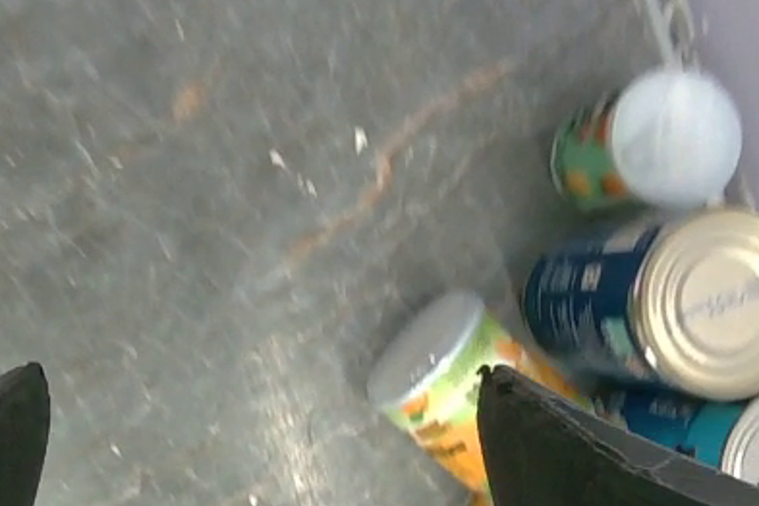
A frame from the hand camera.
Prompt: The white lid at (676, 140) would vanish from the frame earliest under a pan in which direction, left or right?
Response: Left.

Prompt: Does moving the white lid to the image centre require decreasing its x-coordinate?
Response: Yes.

